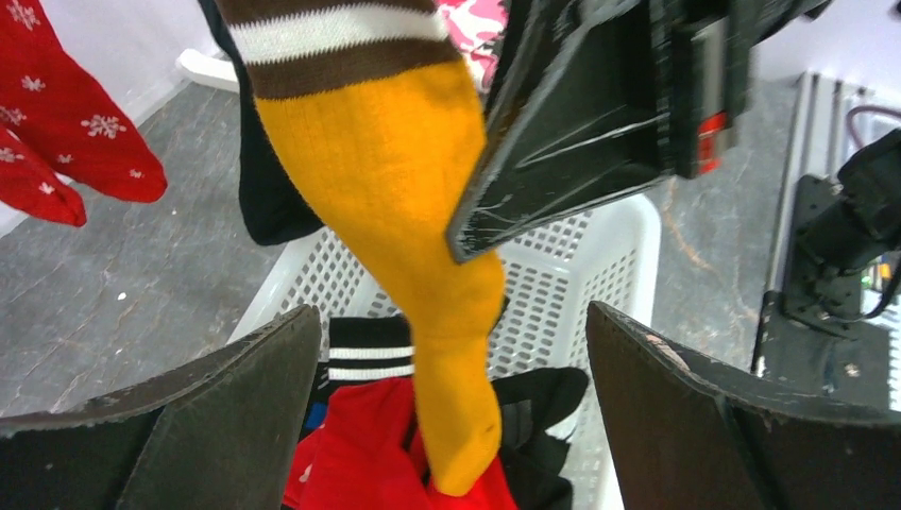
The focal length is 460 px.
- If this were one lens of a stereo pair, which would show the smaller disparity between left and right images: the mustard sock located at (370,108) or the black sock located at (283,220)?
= the black sock
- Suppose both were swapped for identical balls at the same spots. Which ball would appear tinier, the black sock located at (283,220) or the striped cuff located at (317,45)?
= the black sock
